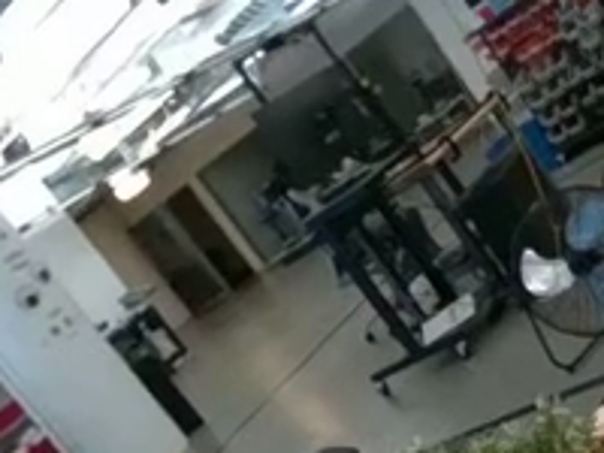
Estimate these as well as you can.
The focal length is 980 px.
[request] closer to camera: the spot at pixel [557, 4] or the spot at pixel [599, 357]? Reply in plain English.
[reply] Closer: the spot at pixel [599, 357]
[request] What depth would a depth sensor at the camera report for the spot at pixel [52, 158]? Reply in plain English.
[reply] I'd say 5.02 m.
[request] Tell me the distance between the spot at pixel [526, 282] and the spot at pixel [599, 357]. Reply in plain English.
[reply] Estimated: 0.41 m.
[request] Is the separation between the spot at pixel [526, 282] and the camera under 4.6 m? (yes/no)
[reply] yes
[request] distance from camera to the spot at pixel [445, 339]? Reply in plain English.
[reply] That's 4.46 m.
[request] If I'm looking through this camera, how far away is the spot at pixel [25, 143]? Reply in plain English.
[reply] About 4.99 m from the camera.
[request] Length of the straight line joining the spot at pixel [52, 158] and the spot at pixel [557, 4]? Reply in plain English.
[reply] It comes to 2.58 m.
